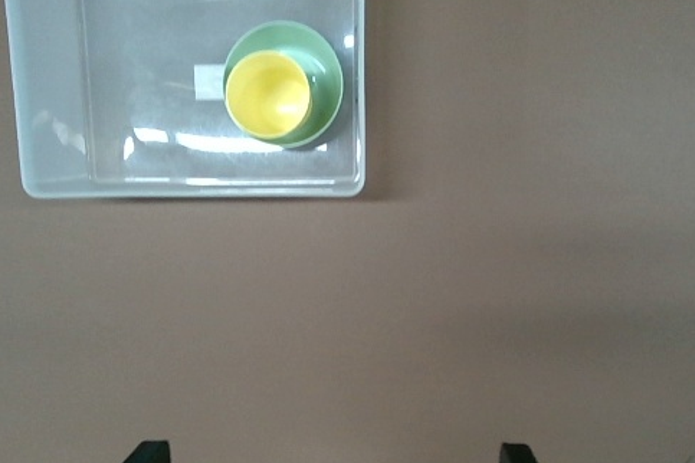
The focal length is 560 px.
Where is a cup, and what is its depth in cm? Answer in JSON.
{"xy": [284, 74], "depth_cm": 51.5}
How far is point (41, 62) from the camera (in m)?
0.534
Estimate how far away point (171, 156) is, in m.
0.603
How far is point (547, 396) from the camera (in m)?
0.621
